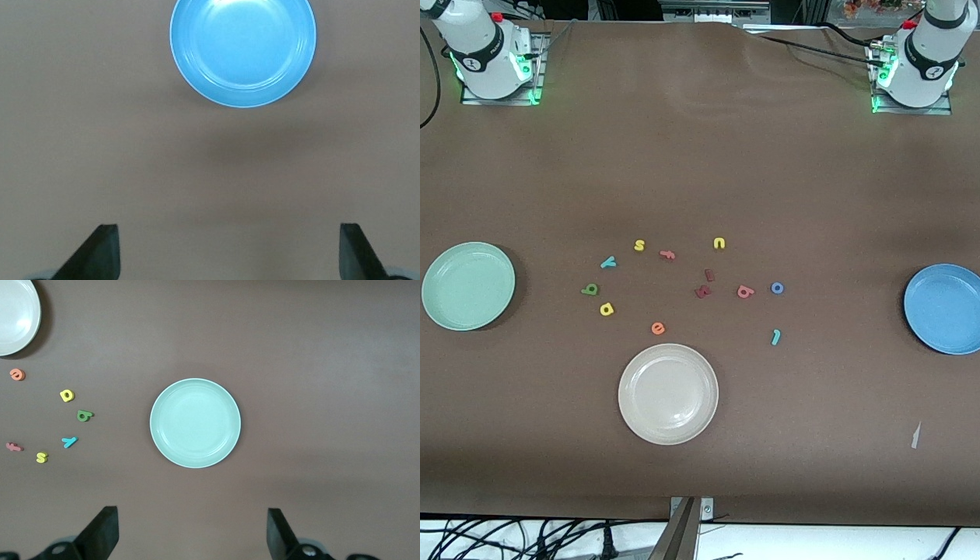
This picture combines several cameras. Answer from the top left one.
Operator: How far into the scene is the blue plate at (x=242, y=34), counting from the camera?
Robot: around 52.0 centimetres
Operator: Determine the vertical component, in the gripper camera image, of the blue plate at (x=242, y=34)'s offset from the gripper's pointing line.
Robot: up by 10.8 centimetres
